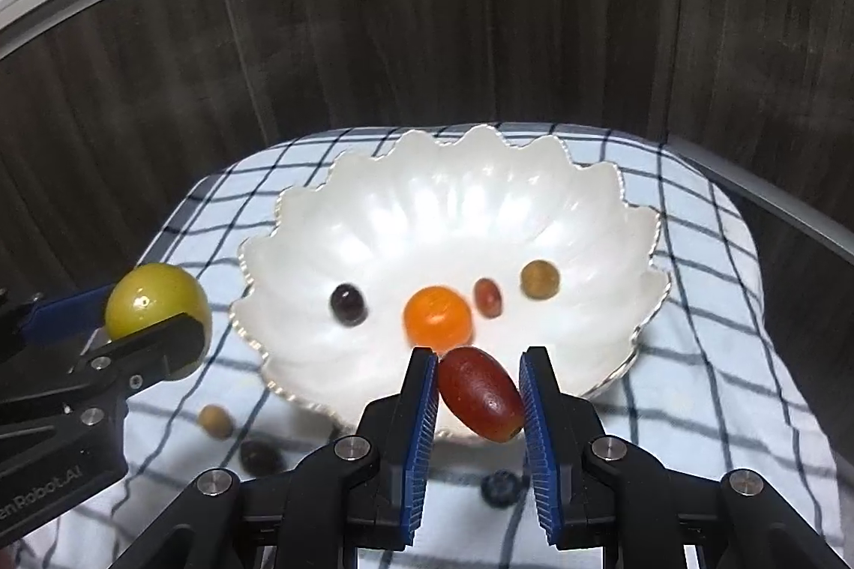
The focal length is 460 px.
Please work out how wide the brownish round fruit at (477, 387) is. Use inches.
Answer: I'd estimate 0.7in.
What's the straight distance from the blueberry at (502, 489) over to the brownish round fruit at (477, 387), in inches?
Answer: That's roughly 5.7in.
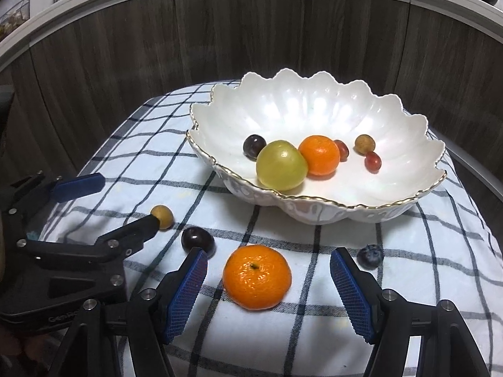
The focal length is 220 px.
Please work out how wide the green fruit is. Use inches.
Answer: I'd estimate 1.7in.
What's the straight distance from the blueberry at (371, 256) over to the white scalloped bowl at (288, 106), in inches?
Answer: That's roughly 9.8in.
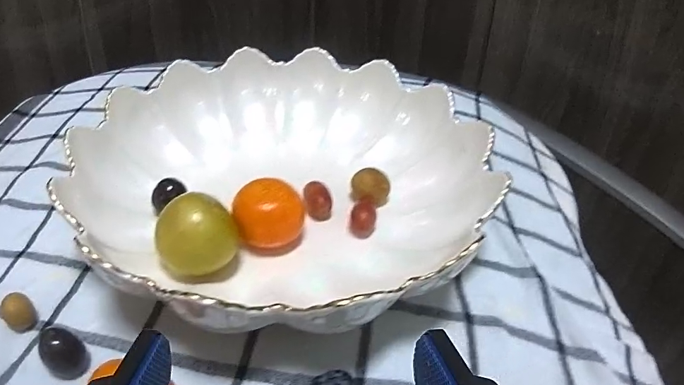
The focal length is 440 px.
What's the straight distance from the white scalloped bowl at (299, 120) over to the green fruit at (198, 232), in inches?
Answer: That's roughly 7.0in.
